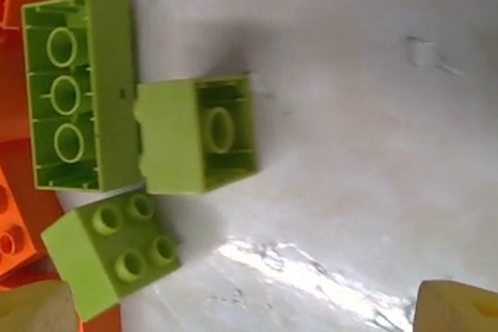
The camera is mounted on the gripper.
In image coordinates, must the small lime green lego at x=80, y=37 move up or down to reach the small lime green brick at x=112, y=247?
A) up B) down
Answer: B
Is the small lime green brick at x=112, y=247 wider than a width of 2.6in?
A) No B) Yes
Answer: A
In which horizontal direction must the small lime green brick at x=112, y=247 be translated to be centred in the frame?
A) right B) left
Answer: A
